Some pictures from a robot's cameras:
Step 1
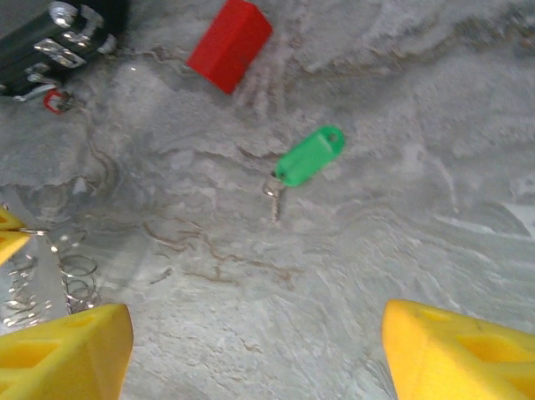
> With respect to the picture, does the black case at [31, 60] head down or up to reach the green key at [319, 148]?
Down
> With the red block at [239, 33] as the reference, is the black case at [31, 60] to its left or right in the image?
Left
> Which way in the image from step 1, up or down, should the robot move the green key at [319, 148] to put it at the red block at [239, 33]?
Up
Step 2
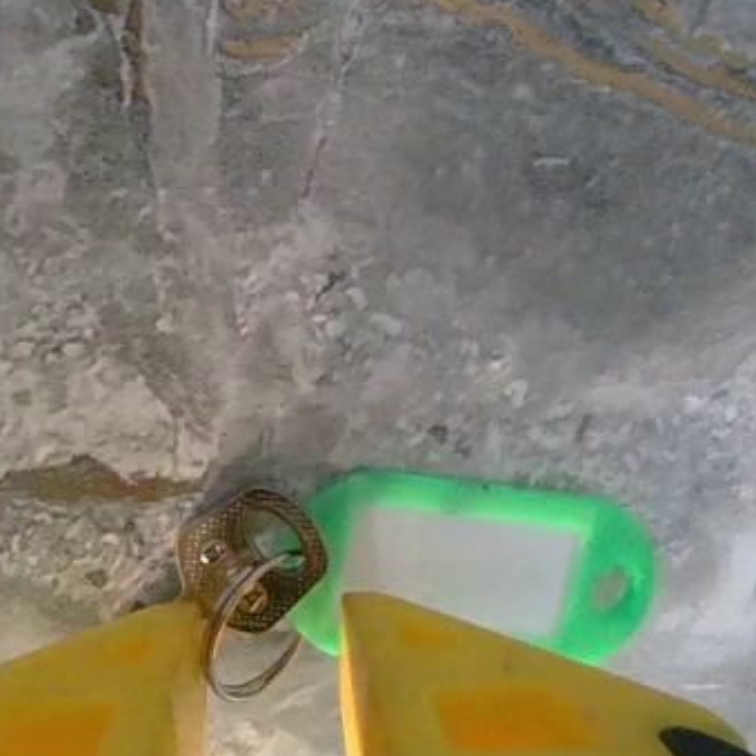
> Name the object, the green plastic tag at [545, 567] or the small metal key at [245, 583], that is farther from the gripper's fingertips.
The green plastic tag
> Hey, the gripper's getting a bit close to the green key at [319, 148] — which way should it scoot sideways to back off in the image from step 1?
Left
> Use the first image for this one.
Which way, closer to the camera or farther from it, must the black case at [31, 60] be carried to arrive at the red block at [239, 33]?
Closer
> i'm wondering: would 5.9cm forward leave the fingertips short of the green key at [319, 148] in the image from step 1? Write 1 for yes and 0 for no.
1
